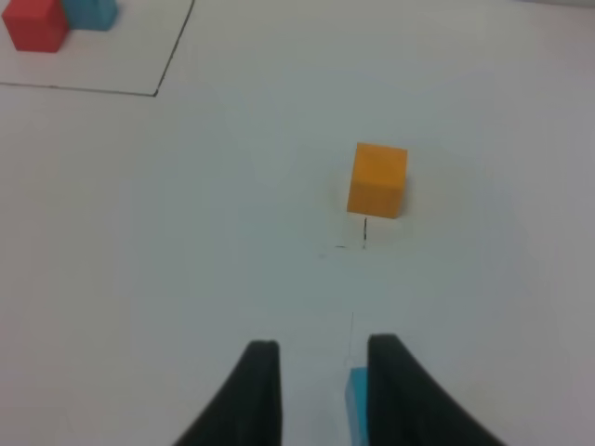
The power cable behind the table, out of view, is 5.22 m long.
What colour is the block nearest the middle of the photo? The block nearest the middle is orange.
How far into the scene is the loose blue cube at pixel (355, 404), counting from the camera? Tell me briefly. Approximately 33.2 centimetres.
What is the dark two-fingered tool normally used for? Gripping and picking things up.
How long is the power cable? The power cable is 5.22 m long.
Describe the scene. A dark gripper reaches in from the bottom over a pale grey surface with a few coloured blocks on it. Some blocks sit in the top left corner, and others are near the middle and by the gripper. Thin dark lines are marked on the surface.
